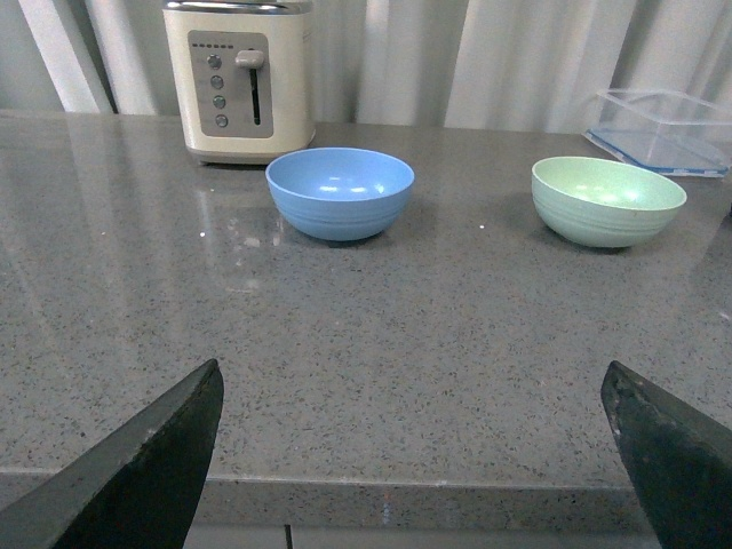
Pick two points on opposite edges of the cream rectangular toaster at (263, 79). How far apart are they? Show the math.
True size ≈ 15.5 cm
Endpoints: (176, 83), (312, 78)
Size in pixels = √((312 − 176)² + (83 − 78)²) = 136 px
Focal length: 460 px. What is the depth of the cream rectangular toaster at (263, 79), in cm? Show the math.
Distance = focal length × true size / size in pixels = 460 × 15.5 / 136 = 52.4 cm
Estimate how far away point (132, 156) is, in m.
0.599
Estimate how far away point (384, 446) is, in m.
0.237
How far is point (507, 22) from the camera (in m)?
0.697
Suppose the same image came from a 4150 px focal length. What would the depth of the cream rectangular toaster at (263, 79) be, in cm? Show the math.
Distance = focal length × true size / size in pixels = 4150 × 15.5 / 136 = 473.0 cm
